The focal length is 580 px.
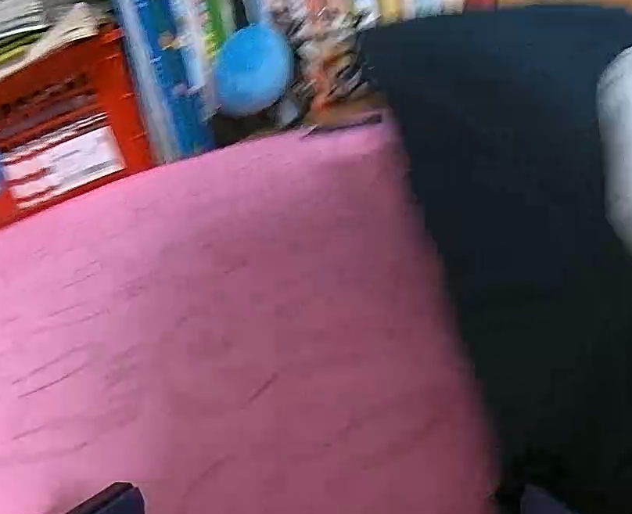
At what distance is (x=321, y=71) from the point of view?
20.61 inches

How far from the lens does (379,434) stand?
0.595ft

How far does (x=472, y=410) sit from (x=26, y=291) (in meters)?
0.280

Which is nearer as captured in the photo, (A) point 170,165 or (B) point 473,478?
(B) point 473,478

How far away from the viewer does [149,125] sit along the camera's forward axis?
0.481m

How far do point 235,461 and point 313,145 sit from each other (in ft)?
1.014

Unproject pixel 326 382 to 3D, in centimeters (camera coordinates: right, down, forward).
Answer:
(0.4, 4.5, 20.8)

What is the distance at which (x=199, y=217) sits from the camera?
1.210 feet

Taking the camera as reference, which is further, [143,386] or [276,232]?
[276,232]

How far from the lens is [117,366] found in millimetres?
244

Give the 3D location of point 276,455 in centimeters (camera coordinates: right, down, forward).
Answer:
(-1.3, 6.4, 18.2)

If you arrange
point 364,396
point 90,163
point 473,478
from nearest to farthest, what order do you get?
point 473,478
point 364,396
point 90,163

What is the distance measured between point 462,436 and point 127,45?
1.359 feet

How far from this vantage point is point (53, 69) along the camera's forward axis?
0.426 meters

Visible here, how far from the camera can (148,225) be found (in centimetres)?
37.6

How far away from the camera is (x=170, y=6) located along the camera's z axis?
0.454 metres

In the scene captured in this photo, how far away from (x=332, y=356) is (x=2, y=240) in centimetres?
34.1

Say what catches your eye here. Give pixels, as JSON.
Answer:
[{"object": "navy garment", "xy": [526, 217]}]
